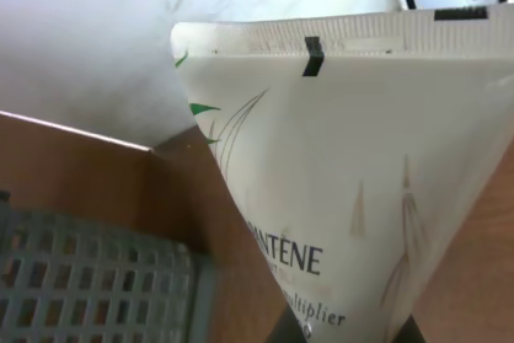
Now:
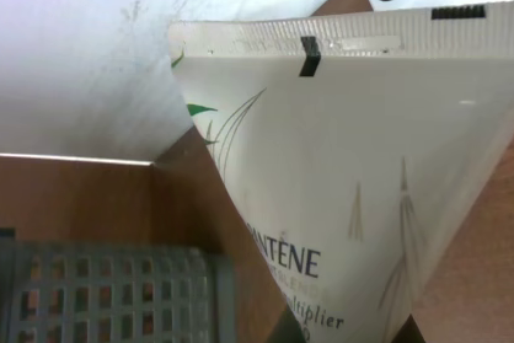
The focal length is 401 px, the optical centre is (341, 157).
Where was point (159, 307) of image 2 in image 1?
[137, 299]
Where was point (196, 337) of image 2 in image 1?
[166, 335]
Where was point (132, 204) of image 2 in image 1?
[121, 187]
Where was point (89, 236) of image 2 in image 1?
[72, 211]
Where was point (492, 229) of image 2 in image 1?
[491, 284]
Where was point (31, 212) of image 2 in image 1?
[19, 175]
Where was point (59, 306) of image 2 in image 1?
[39, 280]
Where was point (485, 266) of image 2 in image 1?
[477, 318]
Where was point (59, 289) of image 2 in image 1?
[43, 262]
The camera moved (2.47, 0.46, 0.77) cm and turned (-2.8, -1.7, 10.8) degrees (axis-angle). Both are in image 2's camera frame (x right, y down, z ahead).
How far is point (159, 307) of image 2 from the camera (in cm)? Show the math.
Match in image 1: (137, 299)
Lens distortion: small
With the camera's turn undone = (137, 299) rotated by (2.8, 1.7, -10.8) degrees = (182, 309)
Shift in x = 182 - 159 = 23 px
Pixels from centre = 182 - 341 = -159 px
Depth = (focal length * move right - pixels from centre * move ahead) / shift = (401 * 2.47 - (-159) * 0.77) / 23 = (990.47 - (-122.43)) / 23 = 1112.9 / 23 = 48.4 cm
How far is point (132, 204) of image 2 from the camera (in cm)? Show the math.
Match in image 1: (121, 187)
Lens distortion: small
With the camera's turn undone = (121, 187) rotated by (2.8, 1.7, -10.8) degrees = (145, 206)
Shift in x = 145 - 132 = 13 px
Pixels from centre = 145 - 341 = -196 px
Depth = (focal length * move right - pixels from centre * move ahead) / shift = (401 * 2.47 - (-196) * 0.77) / 13 = (990.47 - (-150.92)) / 13 = 1141.39 / 13 = 87.8 cm
